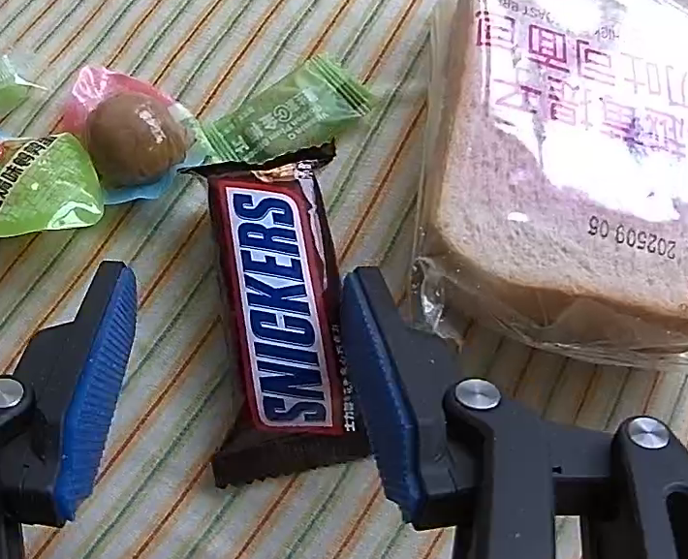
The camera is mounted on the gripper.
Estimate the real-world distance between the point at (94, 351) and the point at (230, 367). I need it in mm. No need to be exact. Estimated: 56 millimetres.
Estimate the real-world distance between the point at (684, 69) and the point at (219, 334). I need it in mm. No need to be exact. Estimated: 135 millimetres.
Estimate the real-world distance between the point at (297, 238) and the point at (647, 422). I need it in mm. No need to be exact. Estimated: 83 millimetres.
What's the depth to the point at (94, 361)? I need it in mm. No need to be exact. The point at (94, 361) sits about 87 millimetres away.
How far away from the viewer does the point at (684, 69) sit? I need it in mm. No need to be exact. Maybe 128 millimetres.
